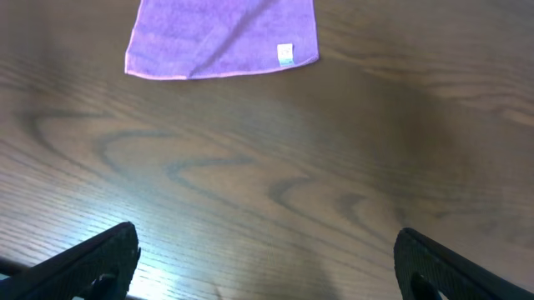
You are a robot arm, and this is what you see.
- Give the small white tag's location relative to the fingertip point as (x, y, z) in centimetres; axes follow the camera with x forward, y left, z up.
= 29.8, -3.0, 18.3
